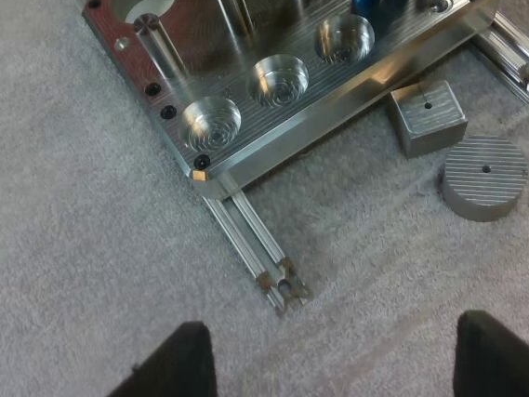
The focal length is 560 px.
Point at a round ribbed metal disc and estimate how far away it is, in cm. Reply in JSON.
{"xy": [486, 173], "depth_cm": 35.2}
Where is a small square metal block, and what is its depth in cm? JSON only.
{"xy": [426, 112], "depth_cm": 37.4}
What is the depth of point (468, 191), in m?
0.349
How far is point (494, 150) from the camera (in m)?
0.358
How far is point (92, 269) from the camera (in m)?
0.389
